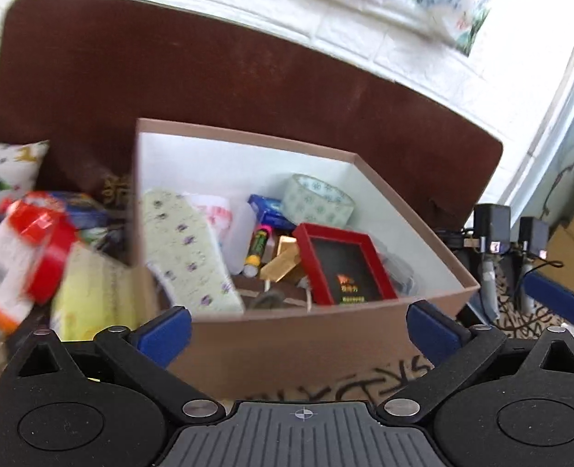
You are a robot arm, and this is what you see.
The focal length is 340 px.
- Locate a cream floral insole with one point.
- <189, 254>
- distance from the red-framed dark case near <345, 263> to the point at <265, 387> in centimeters?
- 15.6 centimeters.
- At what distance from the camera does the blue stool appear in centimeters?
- I can't see the blue stool here.
- How far do you reckon the point at <182, 240> is from the point at <223, 296> in centimeters?
- 7.3 centimeters.
